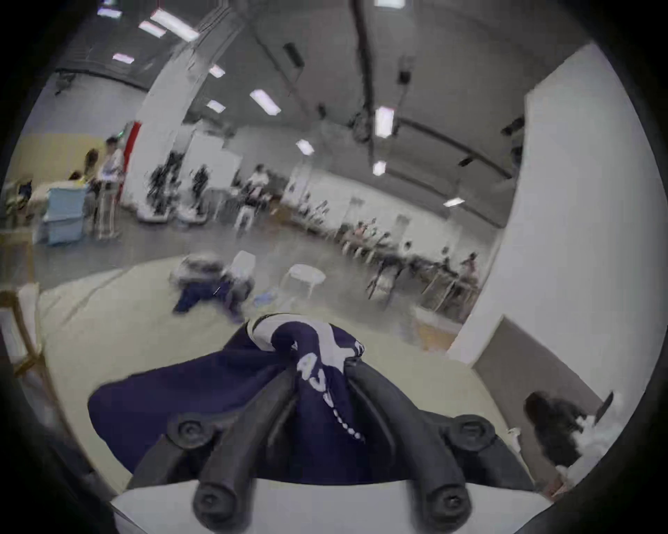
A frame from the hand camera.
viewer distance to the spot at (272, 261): 3.30 m
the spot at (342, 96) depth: 5.31 m
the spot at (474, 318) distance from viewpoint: 1.34 m
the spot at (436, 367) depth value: 0.93 m
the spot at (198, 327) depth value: 0.58 m
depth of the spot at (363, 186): 7.95 m
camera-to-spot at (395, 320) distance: 2.80 m
